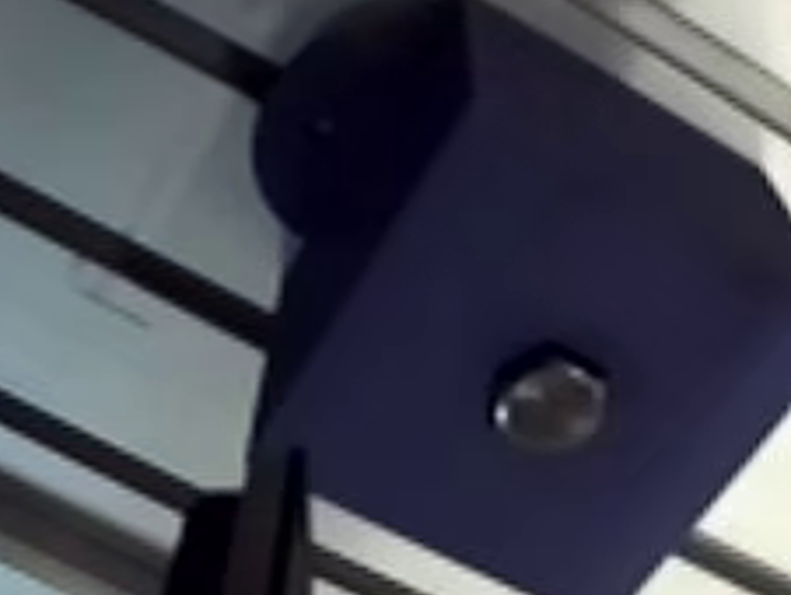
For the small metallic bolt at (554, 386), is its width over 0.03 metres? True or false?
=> false
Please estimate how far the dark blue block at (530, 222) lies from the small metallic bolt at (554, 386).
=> 0.028 metres
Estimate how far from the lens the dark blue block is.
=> 0.205 metres
